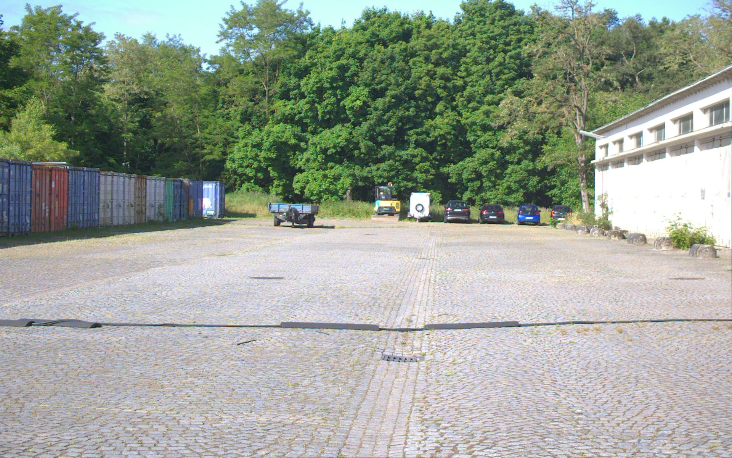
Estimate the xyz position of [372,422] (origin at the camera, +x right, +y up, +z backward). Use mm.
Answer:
(64, -1424, -9461)

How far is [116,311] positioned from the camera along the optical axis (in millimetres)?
17663

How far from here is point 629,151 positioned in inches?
2775

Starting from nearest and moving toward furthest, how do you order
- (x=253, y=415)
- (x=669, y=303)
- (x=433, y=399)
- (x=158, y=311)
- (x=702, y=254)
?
(x=253, y=415), (x=433, y=399), (x=158, y=311), (x=669, y=303), (x=702, y=254)

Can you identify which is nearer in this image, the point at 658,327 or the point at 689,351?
the point at 689,351

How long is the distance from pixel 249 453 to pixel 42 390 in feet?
9.72

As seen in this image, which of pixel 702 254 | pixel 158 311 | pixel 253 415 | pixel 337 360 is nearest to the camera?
pixel 253 415

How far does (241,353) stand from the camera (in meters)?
13.3

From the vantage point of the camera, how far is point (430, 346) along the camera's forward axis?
1486cm

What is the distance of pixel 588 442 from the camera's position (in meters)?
8.54

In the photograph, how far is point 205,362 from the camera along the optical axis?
12.6m

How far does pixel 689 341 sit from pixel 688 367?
7.41ft

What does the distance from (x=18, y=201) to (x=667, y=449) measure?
126ft

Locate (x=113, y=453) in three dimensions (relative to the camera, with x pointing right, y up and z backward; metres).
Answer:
(-1.50, -1.37, -7.87)

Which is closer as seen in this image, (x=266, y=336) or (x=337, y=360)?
(x=337, y=360)

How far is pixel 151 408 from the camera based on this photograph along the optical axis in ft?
31.7

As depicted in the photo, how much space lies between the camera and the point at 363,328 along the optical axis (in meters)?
15.9

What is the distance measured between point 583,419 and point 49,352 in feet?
19.3

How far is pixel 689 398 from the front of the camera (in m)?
10.3

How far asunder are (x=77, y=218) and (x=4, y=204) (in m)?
8.90

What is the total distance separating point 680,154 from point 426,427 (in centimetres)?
4536

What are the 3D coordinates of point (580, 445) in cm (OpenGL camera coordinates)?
(139, -141, -837)

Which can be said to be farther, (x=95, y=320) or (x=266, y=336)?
(x=95, y=320)
